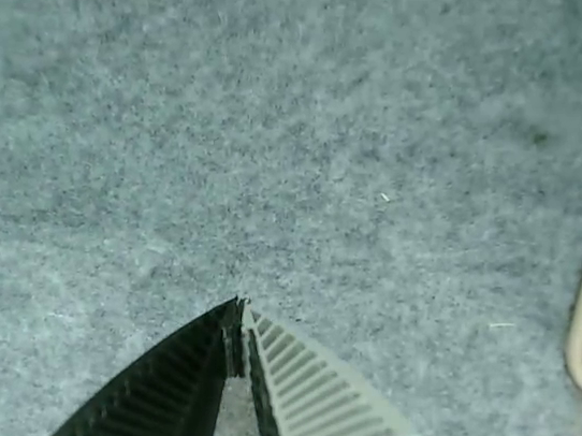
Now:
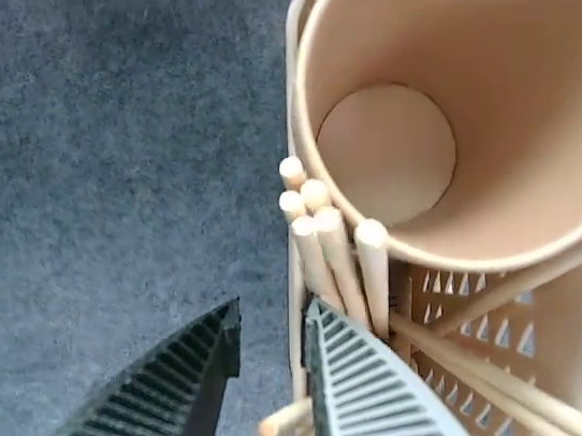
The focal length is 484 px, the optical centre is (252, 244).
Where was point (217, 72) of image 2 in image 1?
out of view
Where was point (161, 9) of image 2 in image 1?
out of view
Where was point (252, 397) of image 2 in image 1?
[495, 386]
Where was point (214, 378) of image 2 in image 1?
on the gripper
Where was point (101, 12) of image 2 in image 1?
out of view
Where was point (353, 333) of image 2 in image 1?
on the gripper
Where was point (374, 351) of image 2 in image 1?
on the gripper
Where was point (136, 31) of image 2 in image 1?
out of view
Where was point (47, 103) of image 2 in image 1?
out of view
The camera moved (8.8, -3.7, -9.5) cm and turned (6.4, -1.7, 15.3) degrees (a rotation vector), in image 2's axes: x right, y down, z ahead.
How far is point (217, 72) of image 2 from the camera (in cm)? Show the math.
Same point in image 1: out of view, so can't triangulate
Estimated depth ≈ 21.5 cm
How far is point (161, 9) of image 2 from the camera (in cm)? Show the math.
Same point in image 1: out of view, so can't triangulate
Estimated depth ≈ 21.2 cm
